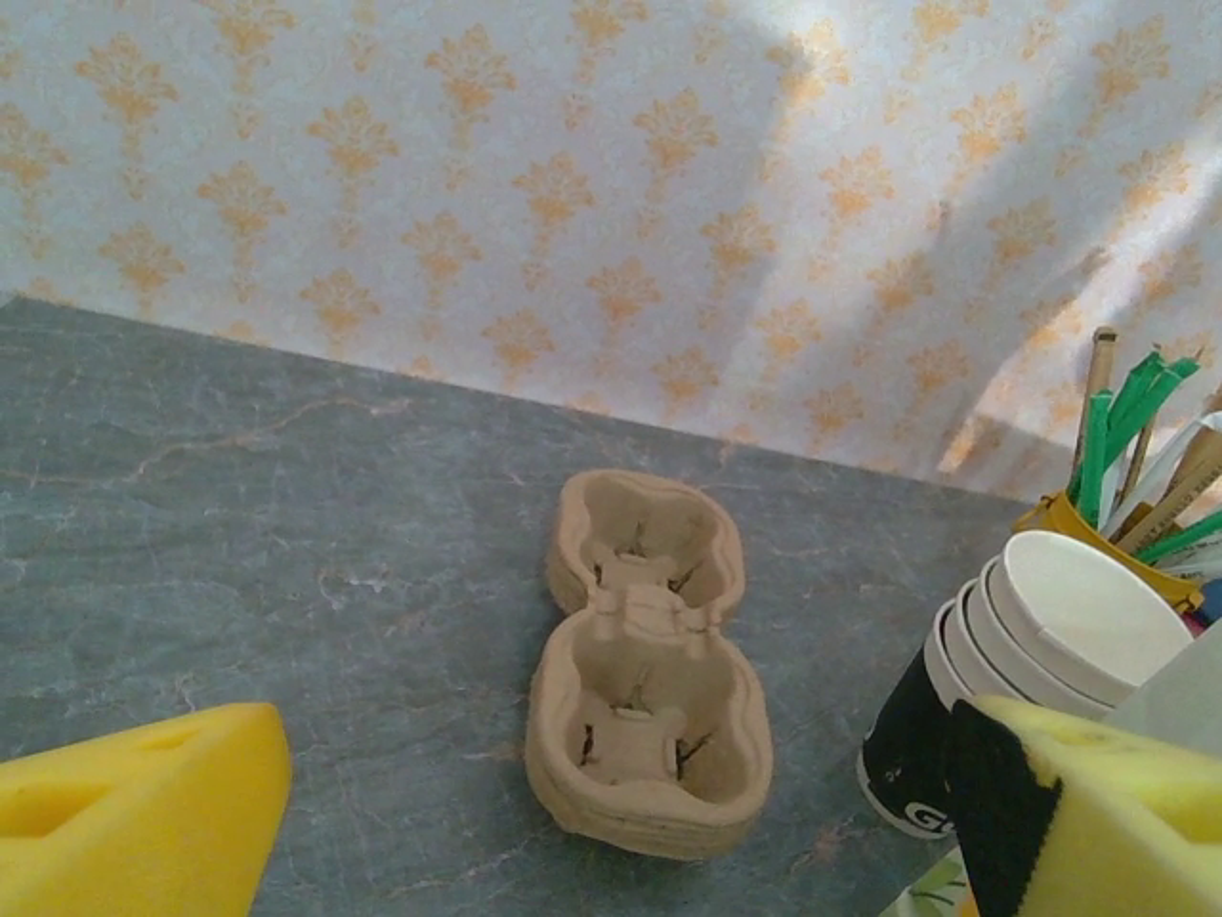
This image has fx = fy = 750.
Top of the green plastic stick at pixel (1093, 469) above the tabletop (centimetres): 19
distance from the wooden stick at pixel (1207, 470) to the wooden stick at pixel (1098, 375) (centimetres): 9
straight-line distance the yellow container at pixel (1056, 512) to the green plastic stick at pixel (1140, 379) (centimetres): 10
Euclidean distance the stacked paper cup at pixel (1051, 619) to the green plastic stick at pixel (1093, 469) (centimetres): 21
